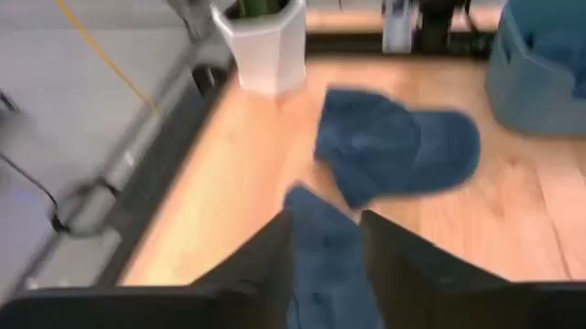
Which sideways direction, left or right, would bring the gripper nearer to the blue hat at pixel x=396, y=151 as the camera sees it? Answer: Right
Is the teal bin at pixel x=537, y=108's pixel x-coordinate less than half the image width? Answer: No
